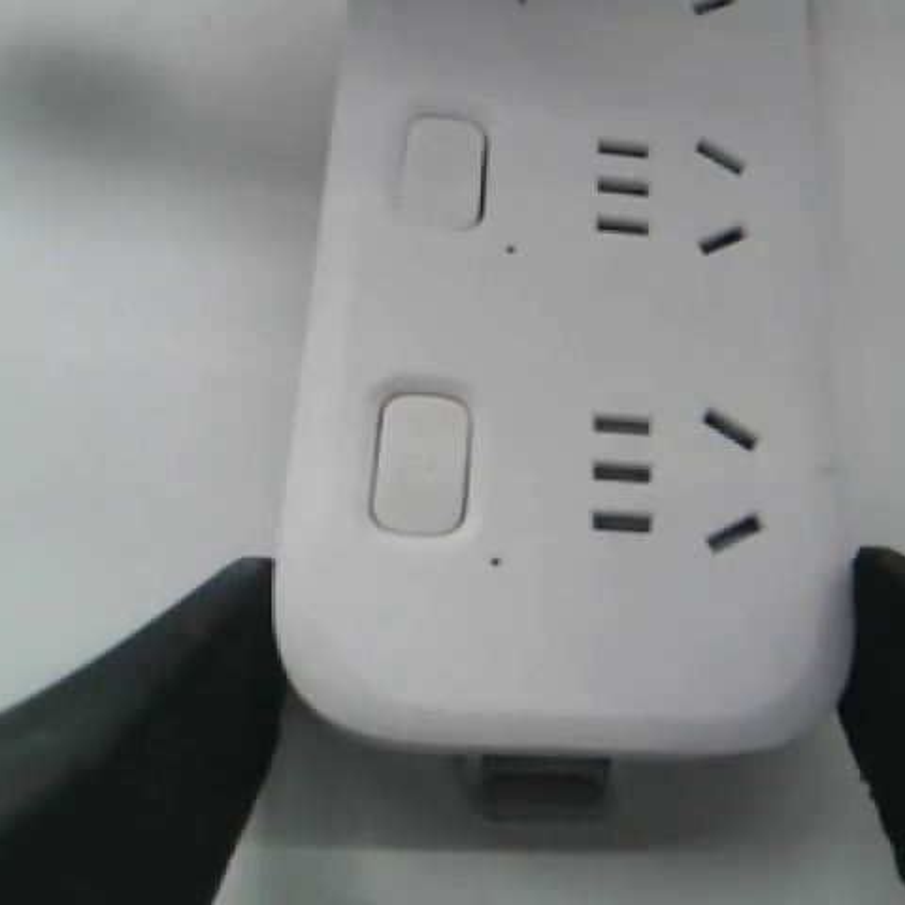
Q: In the wrist cam, what up/down offset separates the end effector's pointing axis from the power strip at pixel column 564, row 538?
A: Up: 1.8 centimeters.
